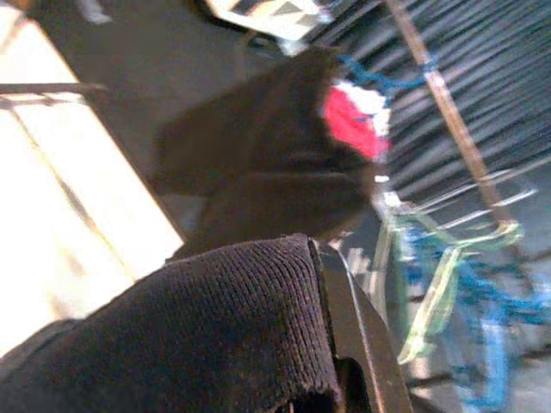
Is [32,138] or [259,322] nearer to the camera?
[259,322]

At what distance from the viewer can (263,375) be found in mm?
63

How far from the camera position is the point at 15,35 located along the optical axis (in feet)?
2.312

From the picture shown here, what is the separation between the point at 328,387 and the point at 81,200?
111.1cm

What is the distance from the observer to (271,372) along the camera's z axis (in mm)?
63

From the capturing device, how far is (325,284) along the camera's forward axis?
7.6 centimetres

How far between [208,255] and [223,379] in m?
0.030

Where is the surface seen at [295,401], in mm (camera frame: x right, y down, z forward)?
(4, 37, 63)

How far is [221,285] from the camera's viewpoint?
0.254 ft

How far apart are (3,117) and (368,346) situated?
1.178 metres

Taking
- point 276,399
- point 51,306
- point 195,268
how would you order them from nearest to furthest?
point 276,399 < point 195,268 < point 51,306

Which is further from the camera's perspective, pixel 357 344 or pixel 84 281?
pixel 84 281

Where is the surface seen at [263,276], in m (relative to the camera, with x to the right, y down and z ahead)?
(-0.003, 0.016, 0.075)

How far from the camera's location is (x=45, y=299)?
2.716ft

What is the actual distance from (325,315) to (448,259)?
24.90 inches

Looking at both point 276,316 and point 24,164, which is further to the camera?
point 24,164

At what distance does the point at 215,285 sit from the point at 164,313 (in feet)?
0.048

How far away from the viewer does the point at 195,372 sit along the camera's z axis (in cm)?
7.1

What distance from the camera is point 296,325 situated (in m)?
0.067

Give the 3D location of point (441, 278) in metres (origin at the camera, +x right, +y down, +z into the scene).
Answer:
(0.283, 0.133, 0.589)

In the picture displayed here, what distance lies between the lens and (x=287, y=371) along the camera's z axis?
0.203ft

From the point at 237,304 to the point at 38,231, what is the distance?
100.5 cm

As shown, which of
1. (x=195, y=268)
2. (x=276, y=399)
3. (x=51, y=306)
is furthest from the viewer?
(x=51, y=306)
